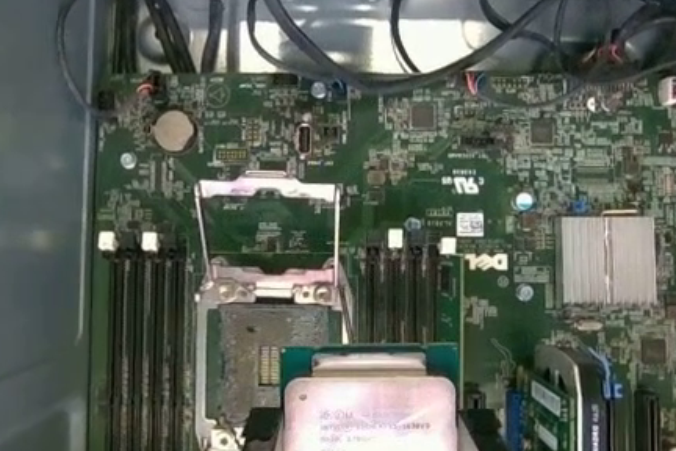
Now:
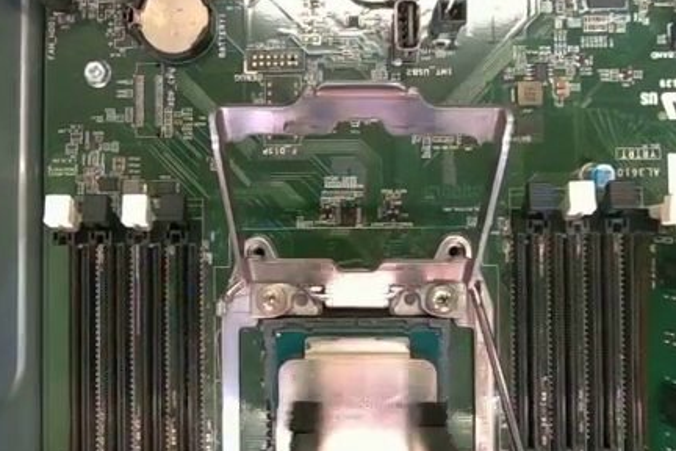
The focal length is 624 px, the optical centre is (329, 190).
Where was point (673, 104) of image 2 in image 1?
[460, 184]
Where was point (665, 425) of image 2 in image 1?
hidden
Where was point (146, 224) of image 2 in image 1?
[155, 249]
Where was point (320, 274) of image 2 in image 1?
[252, 277]
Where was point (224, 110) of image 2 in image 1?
[201, 183]
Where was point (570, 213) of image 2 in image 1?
[389, 246]
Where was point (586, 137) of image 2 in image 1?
[409, 202]
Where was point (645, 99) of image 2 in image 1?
[444, 181]
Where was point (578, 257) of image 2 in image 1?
[402, 272]
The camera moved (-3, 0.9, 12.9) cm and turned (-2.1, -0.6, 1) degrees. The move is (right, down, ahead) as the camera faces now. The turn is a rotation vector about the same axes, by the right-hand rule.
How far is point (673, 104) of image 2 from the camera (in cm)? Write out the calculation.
In image 1: (460, 184)
Lens distortion: small
Corrected for the turn = (460, 184) rotated by (2.1, 0.6, -1) degrees = (467, 159)
Shift in x = 467 - 673 = -206 px
Pixels from centre = 467 - 329 = 138 px
Depth = (focal length * move right - pixels from centre * move ahead) / shift = (624 * (-3) - 138 * 12.9) / (-206) = (-1872 - 1780.2) / (-206) = -3652.2 / (-206) = 17.7 cm
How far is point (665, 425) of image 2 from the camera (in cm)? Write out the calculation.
In image 1: hidden, so can't triangulate
Depth ≈ 15.6 cm
